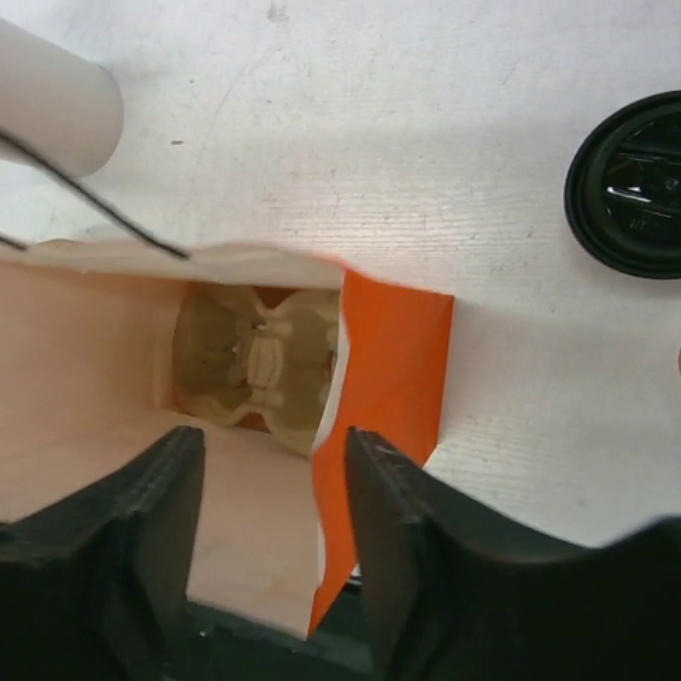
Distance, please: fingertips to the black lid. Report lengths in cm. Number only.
23
